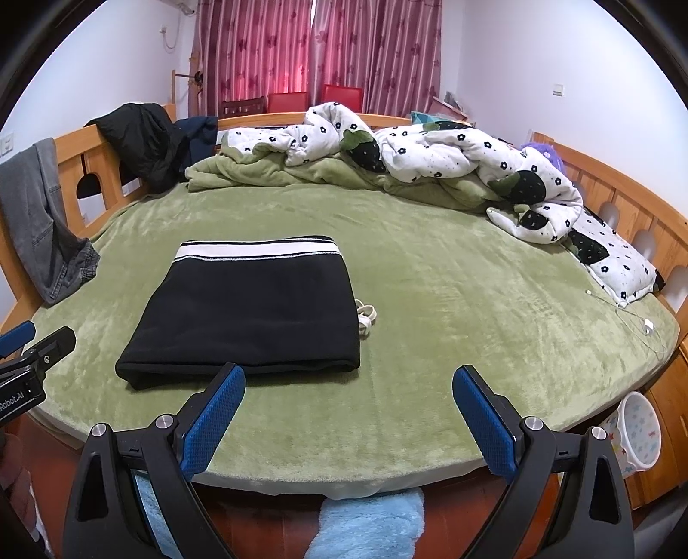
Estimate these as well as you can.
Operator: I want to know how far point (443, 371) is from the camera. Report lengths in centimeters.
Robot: 33.4 centimeters.
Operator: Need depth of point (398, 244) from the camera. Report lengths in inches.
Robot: 23.3 inches.
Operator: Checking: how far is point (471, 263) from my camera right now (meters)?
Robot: 0.556 meters.
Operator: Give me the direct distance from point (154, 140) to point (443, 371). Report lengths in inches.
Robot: 46.5 inches.
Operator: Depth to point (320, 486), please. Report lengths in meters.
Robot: 0.231 meters.
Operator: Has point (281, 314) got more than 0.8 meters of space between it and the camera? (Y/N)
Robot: N.
